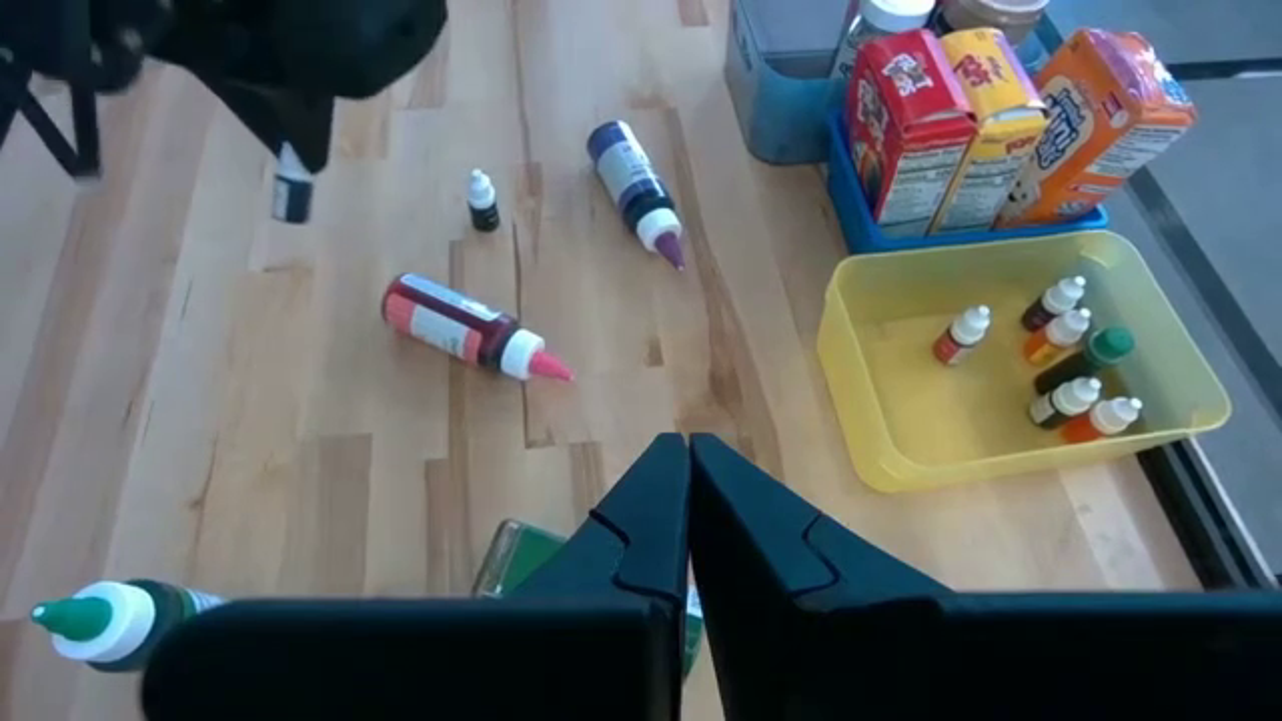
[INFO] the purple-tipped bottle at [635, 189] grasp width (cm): 3.5
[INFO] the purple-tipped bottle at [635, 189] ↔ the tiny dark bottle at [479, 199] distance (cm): 10.1
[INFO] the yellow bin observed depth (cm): 34.3
